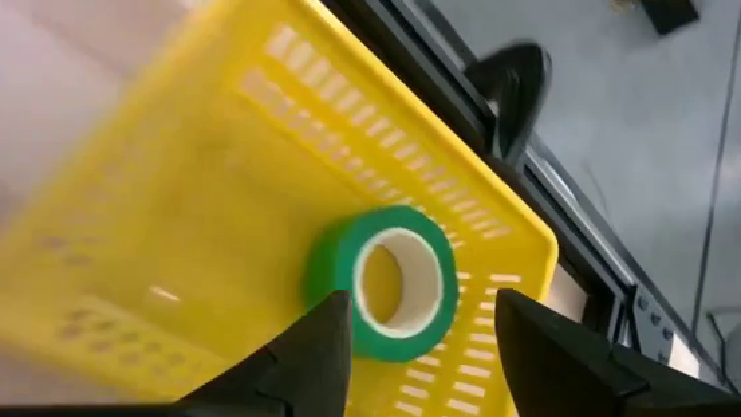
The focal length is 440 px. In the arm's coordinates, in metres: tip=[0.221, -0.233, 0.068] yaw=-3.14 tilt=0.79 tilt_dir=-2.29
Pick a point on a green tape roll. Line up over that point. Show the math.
Green tape roll: at (397, 228)
Going straight down, the gripper lands at: (311, 316)
Gap right in the image: about 0.027 m
Gap up in the image: about 0.036 m
Image right, in the arm's axes = (cos(yaw), sin(yaw)) = (cos(-3.14), sin(-3.14)) = (-1.000, -0.002)
Image up, in the arm's axes = (-sin(yaw), cos(yaw)) = (0.002, -1.000)
Move = gap right * image right + gap up * image up = 0.027 * (-1.000, -0.002) + 0.036 * (0.002, -1.000) = (-0.027, -0.036) m
Goal = tip + move = (0.221, -0.233) + (-0.027, -0.036) = (0.194, -0.269) m
Length of the move = sqrt((-0.027)^2 + (-0.036)^2) = 0.045 m
Lined up before moving (within 0.02 m)? 0.045 >= 0.02, so no
